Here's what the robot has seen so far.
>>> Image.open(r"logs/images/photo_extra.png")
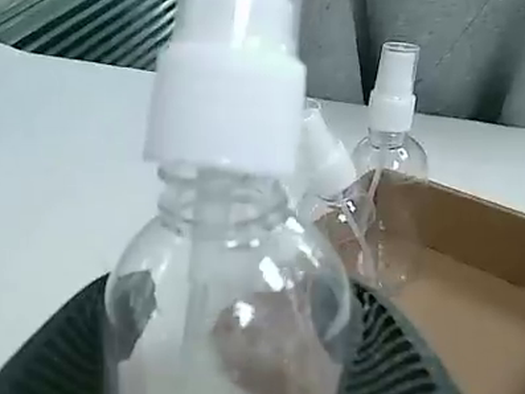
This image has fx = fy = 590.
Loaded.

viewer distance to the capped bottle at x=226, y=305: 9.3 cm
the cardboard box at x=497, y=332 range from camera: 35.4 cm
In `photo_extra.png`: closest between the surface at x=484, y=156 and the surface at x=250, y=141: the surface at x=250, y=141
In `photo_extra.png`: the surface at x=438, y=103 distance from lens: 55.5 cm
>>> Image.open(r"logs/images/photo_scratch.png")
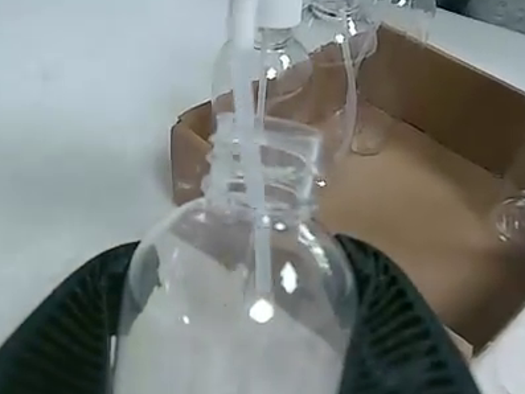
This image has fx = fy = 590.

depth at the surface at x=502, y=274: 30.1 cm
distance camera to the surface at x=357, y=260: 12.4 cm
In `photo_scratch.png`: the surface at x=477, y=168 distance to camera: 35.5 cm
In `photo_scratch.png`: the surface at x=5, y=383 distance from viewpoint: 8.9 cm
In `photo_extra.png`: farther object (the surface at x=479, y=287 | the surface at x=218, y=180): the surface at x=479, y=287
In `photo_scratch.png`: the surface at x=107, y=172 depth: 33.7 cm
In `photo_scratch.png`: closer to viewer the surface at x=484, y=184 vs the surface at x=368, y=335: the surface at x=368, y=335
